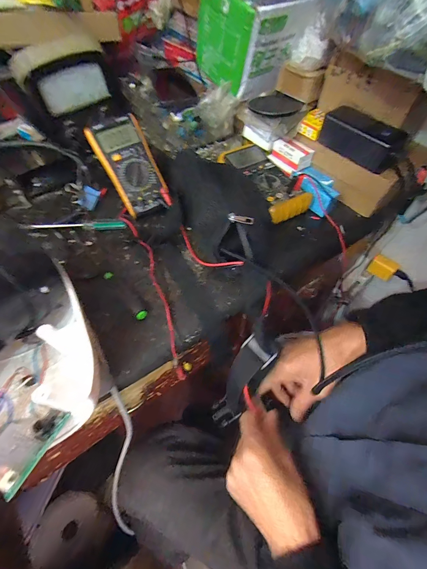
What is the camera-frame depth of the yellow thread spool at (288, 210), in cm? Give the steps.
Edge pixels: (269, 214), (312, 198)
Physical size across the line of sight ≈ 7.9 cm
Size in pixels = sqrt((312 - 269)^2 + (214 - 198)^2) = 46 px
Focal length ≈ 270 px
Distance from the camera = focal length * physical size / size in pixels = 270 * 7.9 / 46 = 46.4 cm
